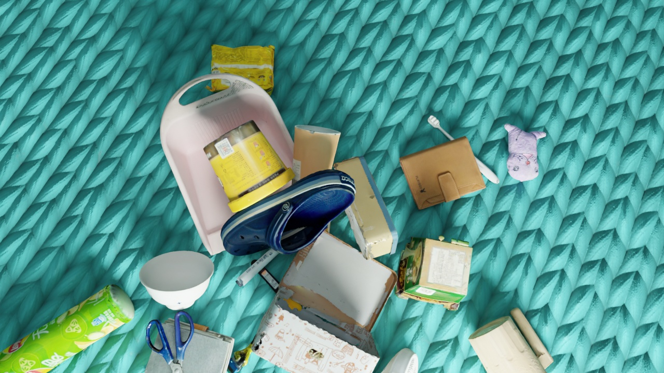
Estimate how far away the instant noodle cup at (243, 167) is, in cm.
76.9
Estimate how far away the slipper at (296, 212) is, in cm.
76.5
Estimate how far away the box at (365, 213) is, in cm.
81.3
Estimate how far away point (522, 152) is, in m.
0.872
